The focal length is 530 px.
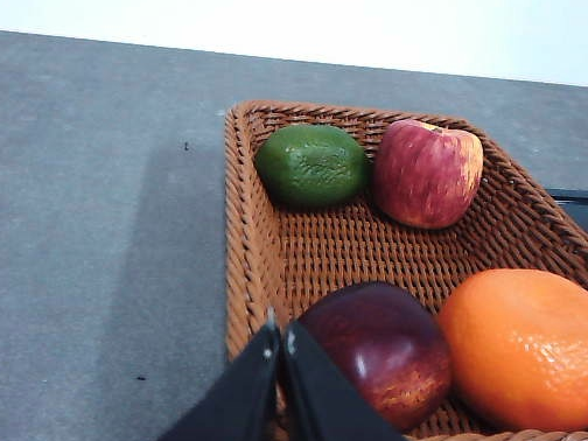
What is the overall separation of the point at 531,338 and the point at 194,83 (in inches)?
18.95

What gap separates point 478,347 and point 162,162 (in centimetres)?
30.1

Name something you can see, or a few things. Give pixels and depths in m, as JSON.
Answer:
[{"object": "green fruit", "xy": [312, 163], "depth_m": 0.348}, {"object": "dark red fruit", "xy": [385, 350], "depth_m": 0.199}, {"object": "red apple", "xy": [427, 173], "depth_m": 0.337}]

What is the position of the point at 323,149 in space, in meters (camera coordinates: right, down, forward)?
(0.020, -0.047, 0.351)

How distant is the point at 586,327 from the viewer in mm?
219

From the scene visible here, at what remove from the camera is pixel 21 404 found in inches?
9.33

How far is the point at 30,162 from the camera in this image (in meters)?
0.410

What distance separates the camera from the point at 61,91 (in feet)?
1.743

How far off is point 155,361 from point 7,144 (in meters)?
0.265

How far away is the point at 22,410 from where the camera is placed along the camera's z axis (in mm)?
234

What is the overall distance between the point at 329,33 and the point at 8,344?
0.570 metres

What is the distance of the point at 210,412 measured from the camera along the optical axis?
8.6cm

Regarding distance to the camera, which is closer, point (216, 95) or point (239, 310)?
point (239, 310)

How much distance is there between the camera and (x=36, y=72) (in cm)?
56.2

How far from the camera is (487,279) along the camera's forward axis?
24.7 cm

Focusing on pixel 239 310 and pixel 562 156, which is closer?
pixel 239 310

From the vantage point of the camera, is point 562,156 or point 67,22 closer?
point 562,156

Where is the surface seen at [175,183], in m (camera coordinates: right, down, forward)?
(-0.092, -0.029, 0.412)
